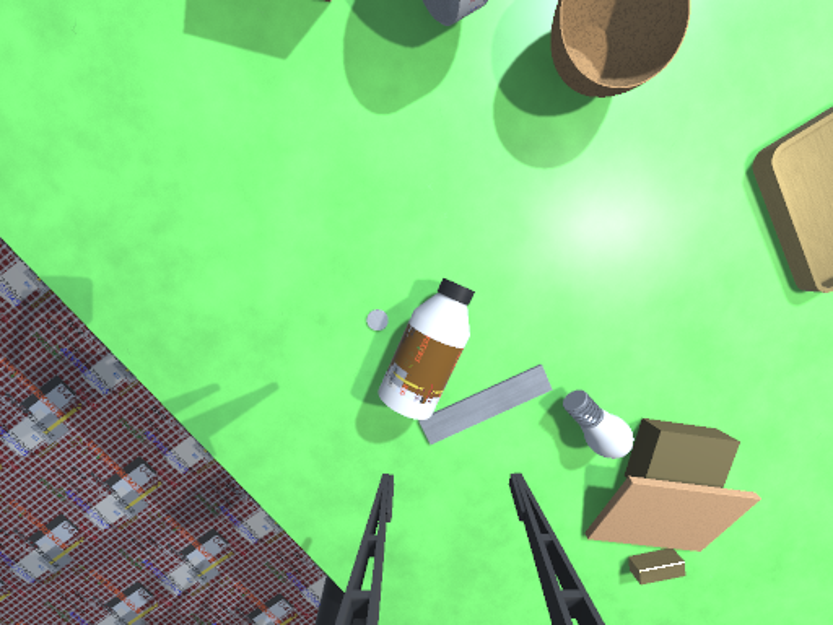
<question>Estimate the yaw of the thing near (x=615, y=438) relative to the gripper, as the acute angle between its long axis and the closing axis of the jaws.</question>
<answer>47°</answer>
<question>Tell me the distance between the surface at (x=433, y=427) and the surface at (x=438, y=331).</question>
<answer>12.1 cm</answer>
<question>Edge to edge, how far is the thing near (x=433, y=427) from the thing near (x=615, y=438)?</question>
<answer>1.3 cm</answer>
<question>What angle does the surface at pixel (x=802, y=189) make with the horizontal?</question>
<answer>0°</answer>
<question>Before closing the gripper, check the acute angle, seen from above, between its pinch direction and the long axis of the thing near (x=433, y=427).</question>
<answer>24°</answer>
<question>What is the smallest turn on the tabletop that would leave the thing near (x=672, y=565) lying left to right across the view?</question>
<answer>11°</answer>
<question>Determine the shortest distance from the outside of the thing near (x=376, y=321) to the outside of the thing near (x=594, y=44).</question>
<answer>23.6 cm</answer>
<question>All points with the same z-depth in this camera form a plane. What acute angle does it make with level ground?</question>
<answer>11°</answer>
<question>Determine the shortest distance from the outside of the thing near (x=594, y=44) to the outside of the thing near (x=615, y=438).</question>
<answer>24.7 cm</answer>
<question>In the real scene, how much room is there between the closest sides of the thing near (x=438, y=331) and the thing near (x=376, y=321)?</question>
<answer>2.2 cm</answer>
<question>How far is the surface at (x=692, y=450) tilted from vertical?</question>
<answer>90°</answer>
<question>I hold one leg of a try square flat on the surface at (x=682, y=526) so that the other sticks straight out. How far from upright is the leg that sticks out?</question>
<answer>19°</answer>
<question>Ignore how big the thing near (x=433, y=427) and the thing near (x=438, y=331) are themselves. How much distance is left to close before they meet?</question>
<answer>2.0 cm</answer>
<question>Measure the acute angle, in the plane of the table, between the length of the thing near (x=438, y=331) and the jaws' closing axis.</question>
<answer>66°</answer>
